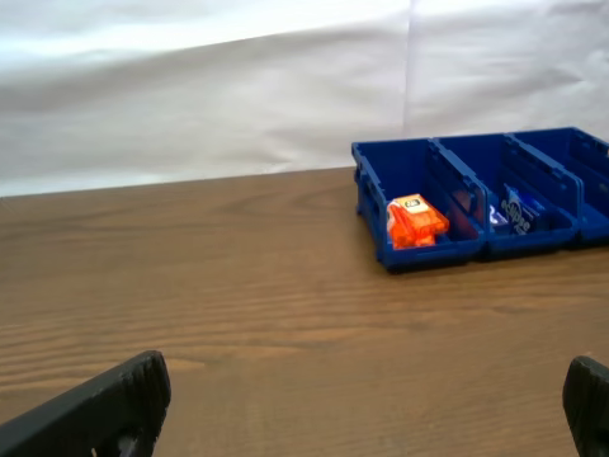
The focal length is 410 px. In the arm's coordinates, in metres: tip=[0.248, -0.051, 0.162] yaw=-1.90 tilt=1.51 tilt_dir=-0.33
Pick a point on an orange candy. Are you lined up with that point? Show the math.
Orange candy: at (415, 222)
Where the gripper would land if lowered vertically: below the picture
Error right in the picture ≈ 0.039 m
Error up in the picture ≈ 0.293 m
Picture right, in the arm's axes = (cos(yaw), sin(yaw)) = (cos(-1.90), sin(-1.90)) = (-0.323, -0.946)
Picture up, in the arm's axes = (-sin(yaw), cos(yaw)) = (0.946, -0.323)
Move = error right × picture right + error up × picture up = 0.039 × (-0.323, -0.946) + 0.293 × (0.946, -0.323) = (0.265, -0.132) m
Target = tip + move = (0.248, -0.051) + (0.265, -0.132) = (0.513, -0.183) m
Distance to move = √(0.265² + (-0.132)²) = 0.296 m
Lined up (within 0.02 m)? 0.296 ≥ 0.02, so no
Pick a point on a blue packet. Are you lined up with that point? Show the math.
Blue packet: at (525, 211)
Where the gripper would land if lowered vertically: below the picture
Error right in the picture ≈ 0.158 m
Error up in the picture ≈ 0.332 m
Picture right, in the arm's axes = (cos(yaw), sin(yaw)) = (cos(-1.90), sin(-1.90)) = (-0.323, -0.946)
Picture up, in the arm's axes = (-sin(yaw), cos(yaw)) = (0.946, -0.323)
Move = error right × picture right + error up × picture up = 0.158 × (-0.323, -0.946) + 0.332 × (0.946, -0.323) = (0.263, -0.257) m
Target = tip + move = (0.248, -0.051) + (0.263, -0.257) = (0.511, -0.308) m
Distance to move = √(0.263² + (-0.257)²) = 0.368 m
Lined up (within 0.02 m)? 0.368 ≥ 0.02, so no
